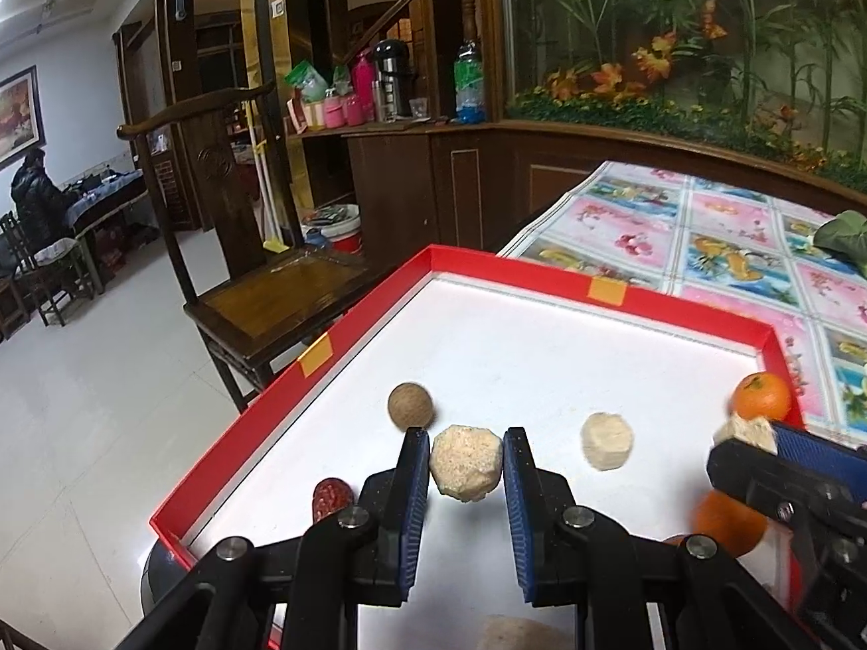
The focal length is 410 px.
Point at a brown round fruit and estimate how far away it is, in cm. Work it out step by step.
Location: (409, 400)
Opposite edges: (387, 409), (432, 402)
Span in the image = sqrt((432 - 387)^2 + (409 - 402)^2) = 46 px
Actual span: about 2.1 cm
Distance = focal length * actual span / span in the image = 410 * 2.1 / 46 = 18.7 cm
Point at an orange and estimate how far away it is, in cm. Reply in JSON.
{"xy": [763, 394], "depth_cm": 17.2}
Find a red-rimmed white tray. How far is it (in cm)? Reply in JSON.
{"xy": [508, 343], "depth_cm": 25.2}
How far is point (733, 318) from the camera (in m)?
0.232
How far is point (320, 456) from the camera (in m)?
0.183
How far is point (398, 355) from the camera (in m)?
0.242
